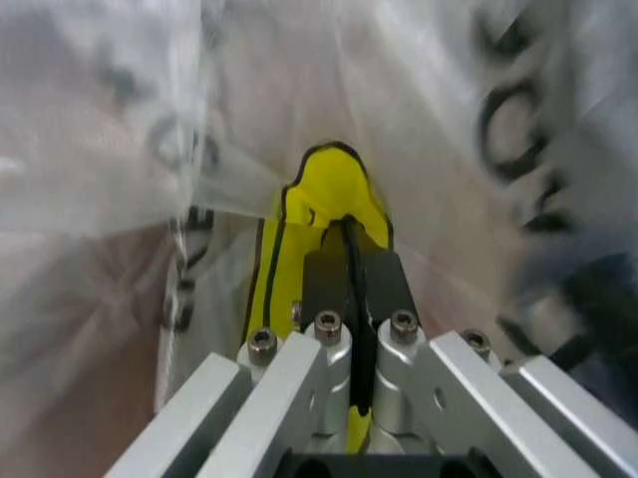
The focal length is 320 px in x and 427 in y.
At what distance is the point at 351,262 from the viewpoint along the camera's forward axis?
0.117 meters

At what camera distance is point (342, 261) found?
0.381 ft
